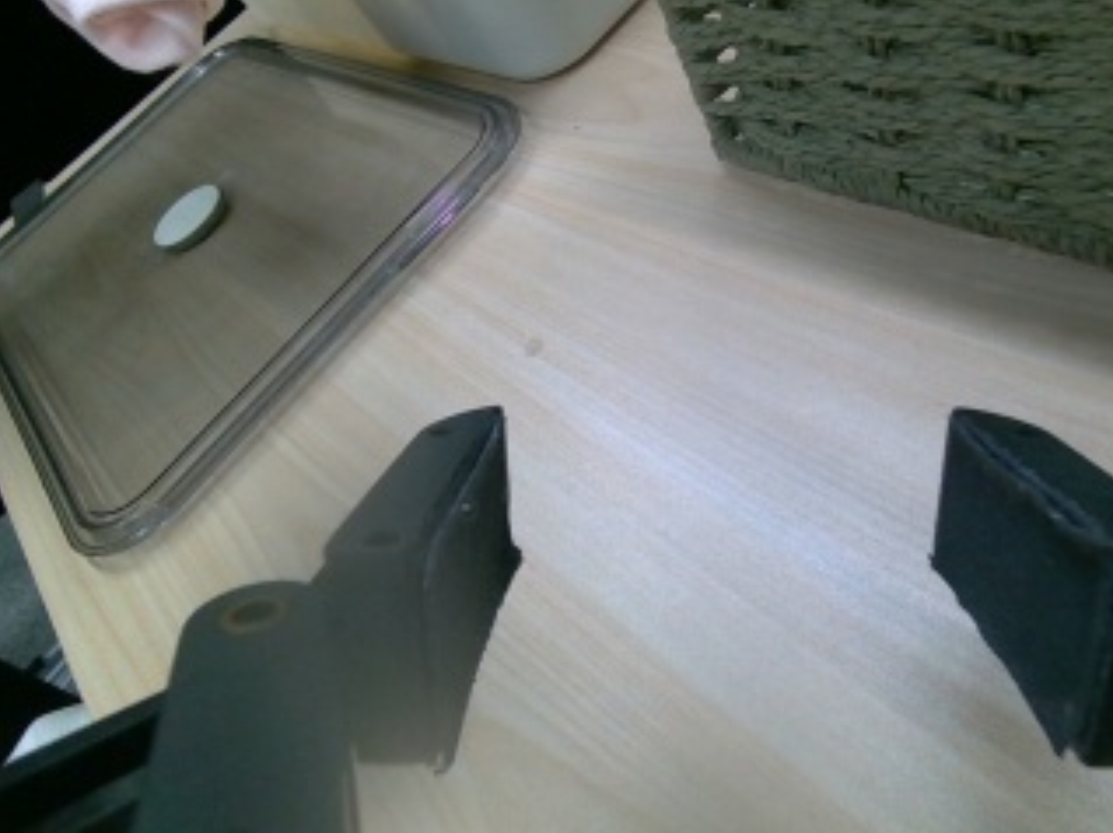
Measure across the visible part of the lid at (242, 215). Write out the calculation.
Physical size ~ 20.5 cm
Endpoints: (29, 438), (380, 71)
Apparent size = sqrt((380 - 29)**2 + (438 - 71)**2) = 508 px
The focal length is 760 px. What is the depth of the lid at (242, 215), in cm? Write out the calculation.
Depth = focal length * physical size / apparent size = 760 * 20.5 / 508 = 30.7 cm
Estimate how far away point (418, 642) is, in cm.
7.1
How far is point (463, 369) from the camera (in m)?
0.22
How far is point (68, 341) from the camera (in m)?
0.32
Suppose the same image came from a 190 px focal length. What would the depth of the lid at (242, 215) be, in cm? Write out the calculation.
Depth = focal length * physical size / apparent size = 190 * 20.5 / 508 = 7.7 cm
